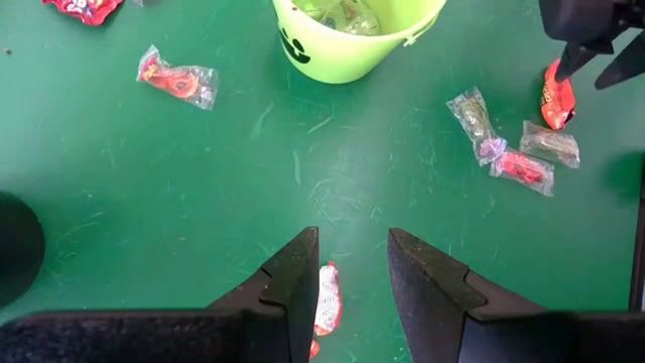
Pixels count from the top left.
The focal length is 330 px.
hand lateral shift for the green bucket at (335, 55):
left 0.3cm
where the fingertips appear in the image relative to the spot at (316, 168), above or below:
below
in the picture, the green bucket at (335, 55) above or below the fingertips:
above
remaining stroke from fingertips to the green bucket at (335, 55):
17.9cm
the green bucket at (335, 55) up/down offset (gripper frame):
up 6.3cm
